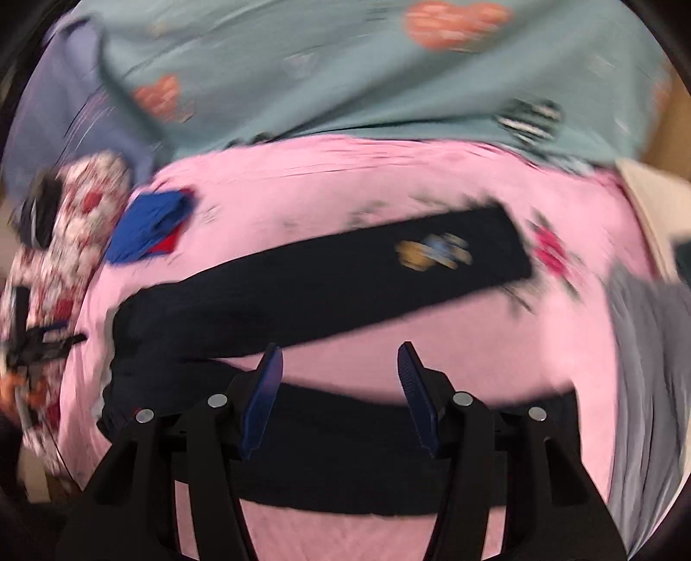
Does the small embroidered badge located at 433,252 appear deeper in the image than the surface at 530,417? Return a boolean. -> true
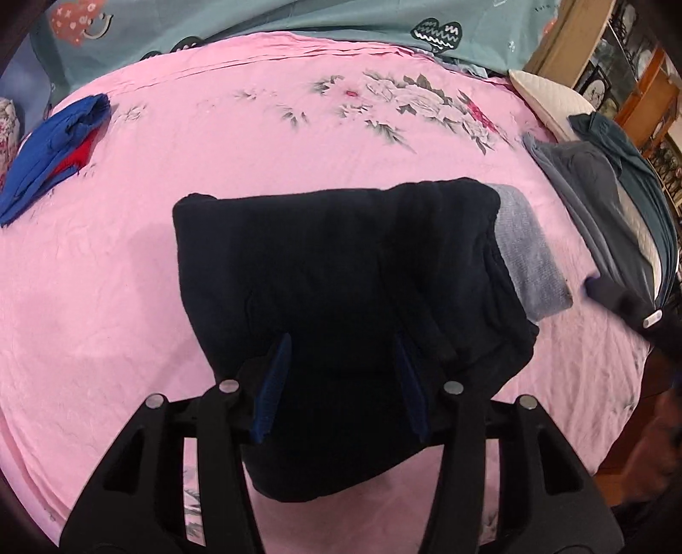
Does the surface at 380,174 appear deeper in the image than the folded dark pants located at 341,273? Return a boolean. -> true
